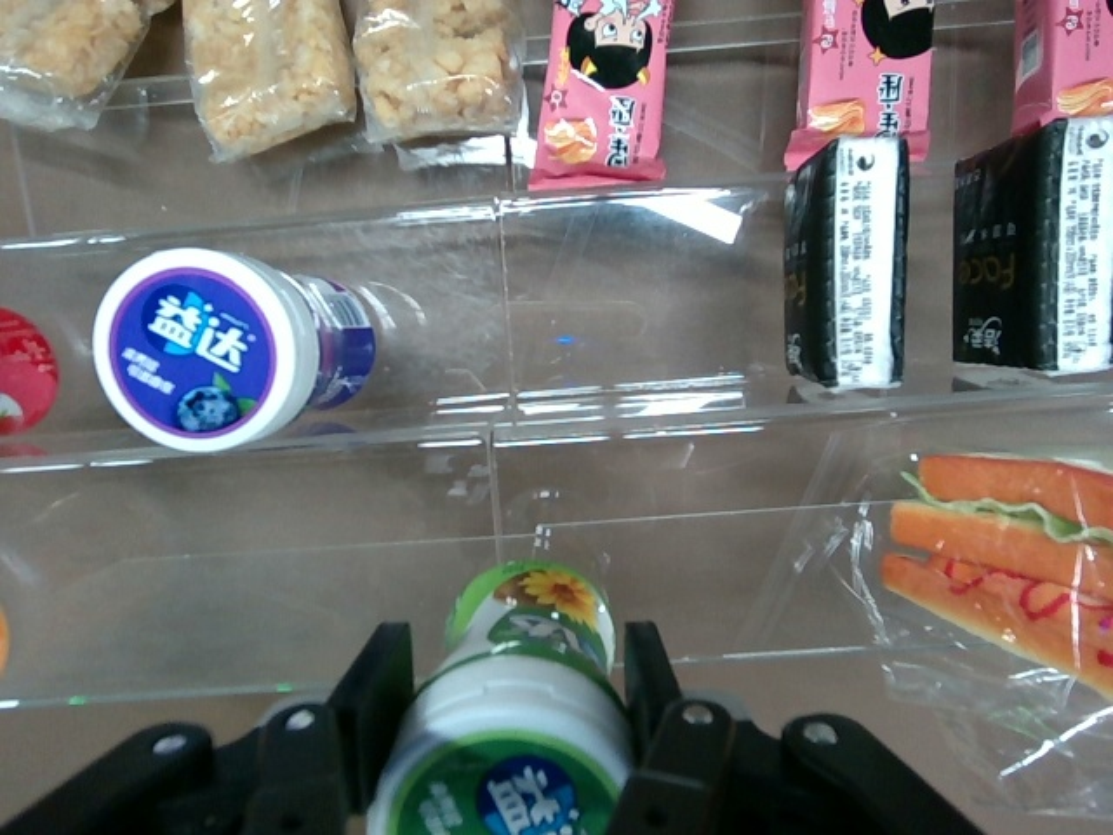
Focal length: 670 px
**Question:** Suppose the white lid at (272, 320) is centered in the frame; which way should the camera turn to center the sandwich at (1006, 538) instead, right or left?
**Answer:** right

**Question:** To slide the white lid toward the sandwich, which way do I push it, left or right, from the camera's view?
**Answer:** right

